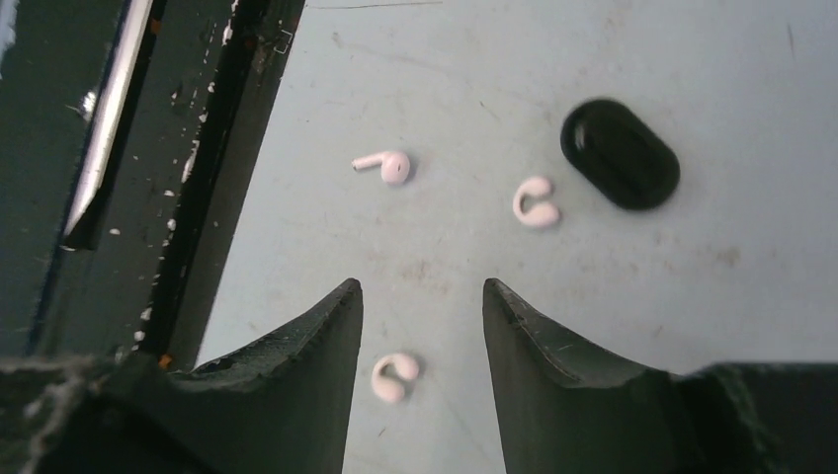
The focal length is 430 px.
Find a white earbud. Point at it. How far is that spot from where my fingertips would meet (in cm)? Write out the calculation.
Where the fingertips would meet: pixel (420, 288), depth ≈ 14.9 cm
White earbud: pixel (543, 216), depth ≈ 22.7 cm
Ahead = object depth - fingertip depth = 22.7 - 14.9 = 7.8 cm
Right of the fingertips ≈ 6.5 cm
Down from the fingertips ≈ -2.9 cm
Distance = sqrt(ahead^2 + right^2 + down^2) = sqrt(7.8^2 + 6.5^2 + (-2.9)^2) = 10.6 cm
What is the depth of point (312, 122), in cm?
23.8
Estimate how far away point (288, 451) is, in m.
0.070
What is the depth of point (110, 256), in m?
0.241
